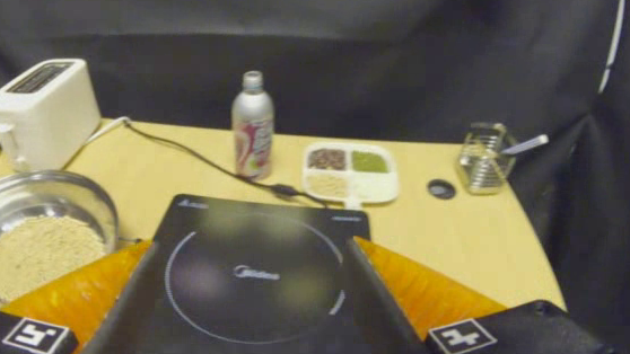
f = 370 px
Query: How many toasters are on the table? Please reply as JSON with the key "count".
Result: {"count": 1}
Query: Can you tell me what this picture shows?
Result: A gripper with orange fingers reaches over a table holding a black Midea cooktop, a white toaster, a metal bowl of grain, a bottle, a divided tray and a glass jar, with dark fabric behind.
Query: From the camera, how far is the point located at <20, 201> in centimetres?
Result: 40.6
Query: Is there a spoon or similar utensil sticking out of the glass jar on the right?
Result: Yes, there is.
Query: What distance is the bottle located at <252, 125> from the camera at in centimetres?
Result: 53.8
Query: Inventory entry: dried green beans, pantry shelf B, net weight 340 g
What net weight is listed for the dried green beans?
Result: The listed net weight is 340 g.
